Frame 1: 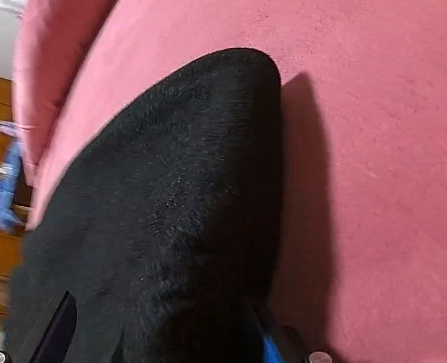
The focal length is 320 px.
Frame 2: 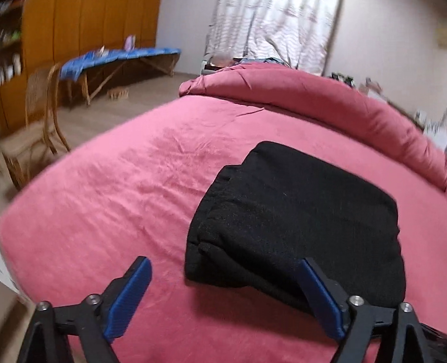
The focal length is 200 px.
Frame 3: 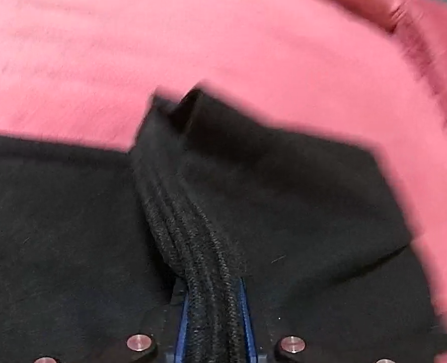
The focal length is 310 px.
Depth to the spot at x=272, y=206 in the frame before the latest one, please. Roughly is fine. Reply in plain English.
Seen from the camera, the spot at x=272, y=206 in the frame before the latest one lies at a depth of 24 cm.
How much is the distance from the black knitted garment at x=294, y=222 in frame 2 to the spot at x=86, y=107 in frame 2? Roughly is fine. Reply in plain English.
Between the black knitted garment at x=294, y=222 in frame 2 and the spot at x=86, y=107 in frame 2, the distance is 263 cm.
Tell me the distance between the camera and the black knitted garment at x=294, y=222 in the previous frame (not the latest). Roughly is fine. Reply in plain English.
The black knitted garment at x=294, y=222 in the previous frame (not the latest) appears at a camera distance of 22 cm.
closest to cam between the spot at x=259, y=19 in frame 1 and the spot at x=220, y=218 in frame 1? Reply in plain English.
Checking the spot at x=259, y=19 in frame 1 against the spot at x=220, y=218 in frame 1, the one with less depth is the spot at x=220, y=218 in frame 1.
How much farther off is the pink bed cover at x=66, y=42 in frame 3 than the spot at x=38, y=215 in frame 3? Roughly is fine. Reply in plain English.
The front-to-back separation from the spot at x=38, y=215 in frame 3 back to the pink bed cover at x=66, y=42 in frame 3 is 10 cm.
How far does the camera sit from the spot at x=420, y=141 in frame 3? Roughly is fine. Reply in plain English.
The range from the camera to the spot at x=420, y=141 in frame 3 is 57 cm.
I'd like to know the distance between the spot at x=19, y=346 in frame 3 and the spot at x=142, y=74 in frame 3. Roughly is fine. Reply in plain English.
In the real scene, the spot at x=19, y=346 in frame 3 and the spot at x=142, y=74 in frame 3 are separated by 23 cm, point to point.
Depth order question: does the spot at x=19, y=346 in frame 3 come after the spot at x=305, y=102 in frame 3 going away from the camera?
no
